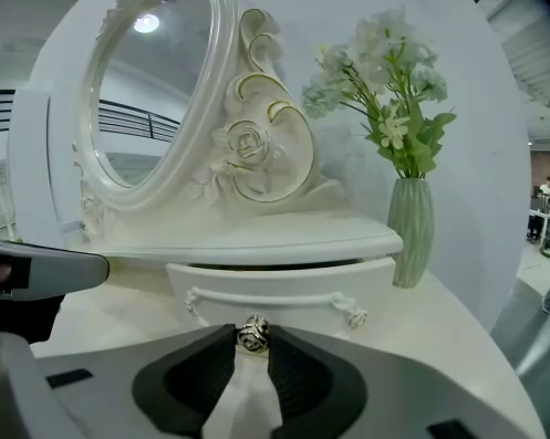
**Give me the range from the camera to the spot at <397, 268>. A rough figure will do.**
7 inches

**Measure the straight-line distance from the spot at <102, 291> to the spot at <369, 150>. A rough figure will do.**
22 inches

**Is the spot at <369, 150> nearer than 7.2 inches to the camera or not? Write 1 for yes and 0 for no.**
0

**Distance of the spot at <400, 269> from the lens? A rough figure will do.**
7 inches

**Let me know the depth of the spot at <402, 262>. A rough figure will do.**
7 inches

